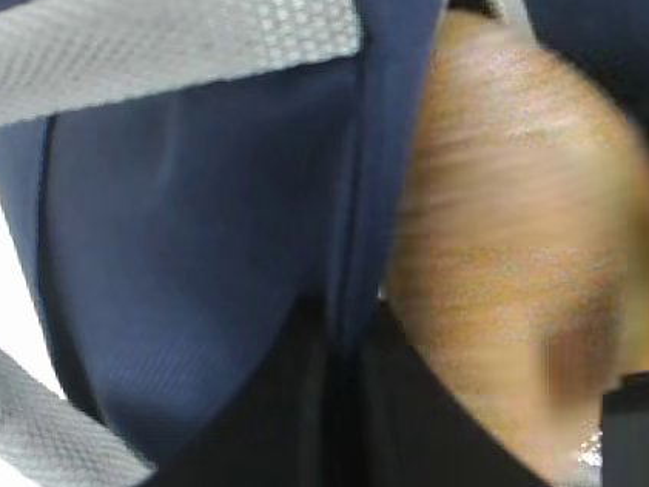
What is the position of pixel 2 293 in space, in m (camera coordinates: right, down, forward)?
(-0.122, 0.019, 0.291)

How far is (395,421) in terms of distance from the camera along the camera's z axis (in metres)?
0.084

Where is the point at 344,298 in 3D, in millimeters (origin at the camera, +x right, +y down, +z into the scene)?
(3, 8, 108)

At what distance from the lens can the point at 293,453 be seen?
7.6 cm

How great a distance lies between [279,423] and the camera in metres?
0.082

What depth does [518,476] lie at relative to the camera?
0.239 feet

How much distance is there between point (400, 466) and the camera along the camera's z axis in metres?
0.074

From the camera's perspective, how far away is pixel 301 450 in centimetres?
7.7

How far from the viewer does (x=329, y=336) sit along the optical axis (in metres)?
0.106

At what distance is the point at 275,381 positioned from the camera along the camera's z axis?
91mm

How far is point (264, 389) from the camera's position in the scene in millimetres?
90
